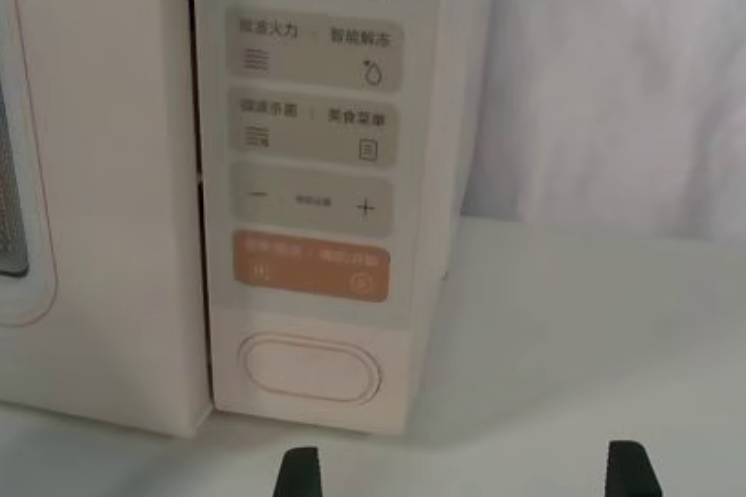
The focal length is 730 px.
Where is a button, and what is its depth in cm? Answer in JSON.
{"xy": [281, 364], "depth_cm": 28.3}
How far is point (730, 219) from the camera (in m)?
0.588
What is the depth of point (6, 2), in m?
0.236
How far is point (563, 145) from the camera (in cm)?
58.0
